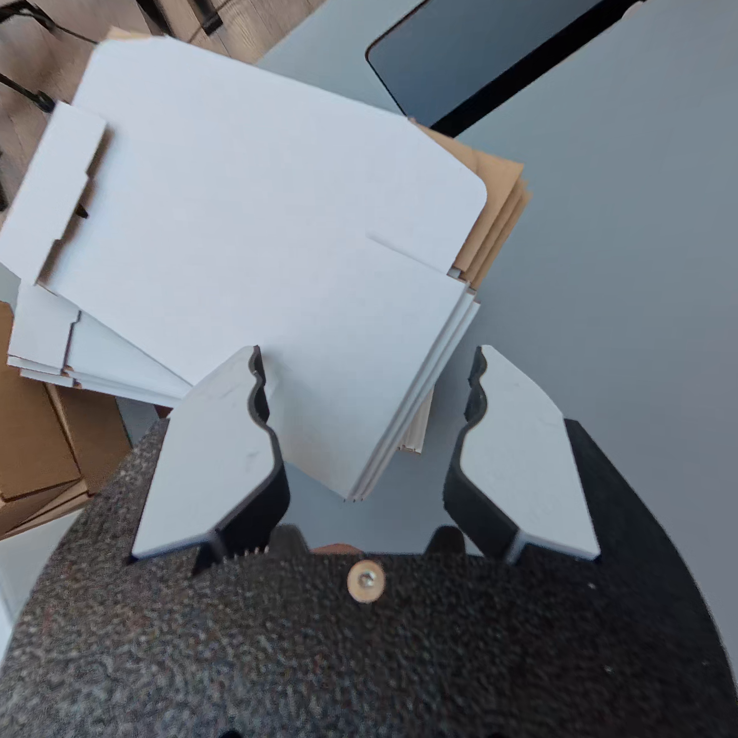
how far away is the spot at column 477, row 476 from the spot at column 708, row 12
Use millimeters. They're about 359 millimeters apart.
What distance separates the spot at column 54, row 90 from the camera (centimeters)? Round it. 134 centimeters from the camera.
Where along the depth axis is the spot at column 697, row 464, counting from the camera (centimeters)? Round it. 20 centimeters.
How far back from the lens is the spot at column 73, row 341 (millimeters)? That's 194 millimeters.
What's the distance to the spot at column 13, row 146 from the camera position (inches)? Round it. Its depth is about 55 inches.
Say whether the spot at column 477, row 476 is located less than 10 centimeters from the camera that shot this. Yes
